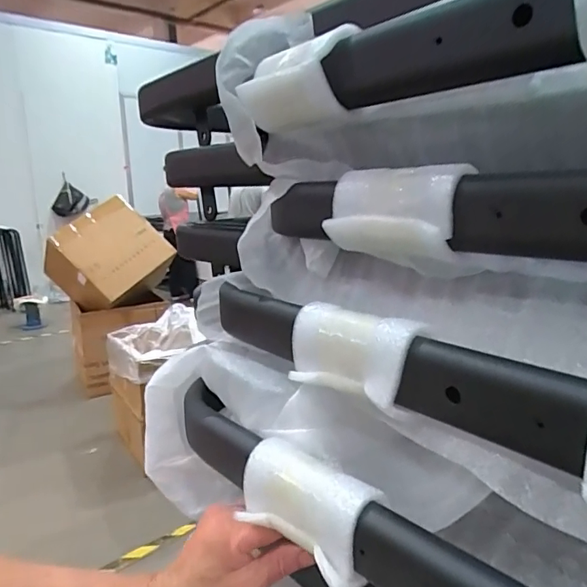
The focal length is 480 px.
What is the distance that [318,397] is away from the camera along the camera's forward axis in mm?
325

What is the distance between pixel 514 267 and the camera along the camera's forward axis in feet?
0.857

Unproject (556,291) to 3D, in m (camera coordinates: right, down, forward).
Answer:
(0.133, -0.001, 0.244)

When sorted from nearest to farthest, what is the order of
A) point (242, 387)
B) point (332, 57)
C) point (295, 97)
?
point (332, 57), point (295, 97), point (242, 387)

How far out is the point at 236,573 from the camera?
0.984 ft

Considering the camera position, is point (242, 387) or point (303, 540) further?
point (242, 387)

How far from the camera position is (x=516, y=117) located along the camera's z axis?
0.822ft

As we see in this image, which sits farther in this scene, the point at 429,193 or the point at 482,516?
the point at 482,516

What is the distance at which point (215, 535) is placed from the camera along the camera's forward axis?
30.1 centimetres

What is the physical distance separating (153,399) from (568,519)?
274mm

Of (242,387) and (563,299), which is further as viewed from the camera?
(242,387)

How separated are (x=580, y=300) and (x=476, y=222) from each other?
63mm

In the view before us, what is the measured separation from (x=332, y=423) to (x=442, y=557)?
0.127 meters

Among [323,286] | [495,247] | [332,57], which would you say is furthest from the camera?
[323,286]

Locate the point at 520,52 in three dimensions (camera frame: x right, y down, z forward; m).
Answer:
(0.095, -0.101, 0.203)

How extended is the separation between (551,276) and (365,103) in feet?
0.462

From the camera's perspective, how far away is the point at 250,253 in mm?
372

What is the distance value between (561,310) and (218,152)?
322 millimetres

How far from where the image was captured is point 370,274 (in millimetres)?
345

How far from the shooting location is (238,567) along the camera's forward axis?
0.301 metres

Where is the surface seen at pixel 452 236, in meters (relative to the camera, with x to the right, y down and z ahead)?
(0.081, -0.029, 0.247)

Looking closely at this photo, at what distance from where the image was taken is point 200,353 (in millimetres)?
355

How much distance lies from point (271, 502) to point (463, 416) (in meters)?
0.130
